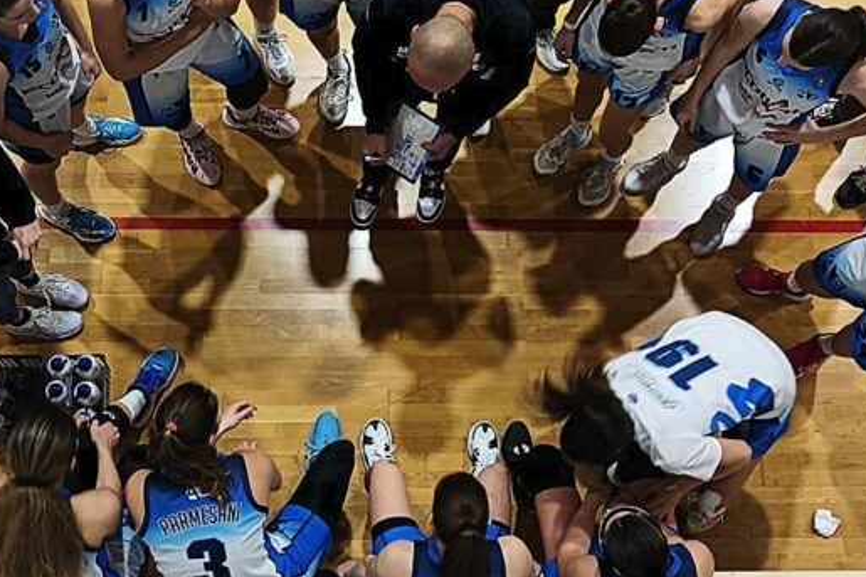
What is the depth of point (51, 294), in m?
4.961
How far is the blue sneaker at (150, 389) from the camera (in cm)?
487.9
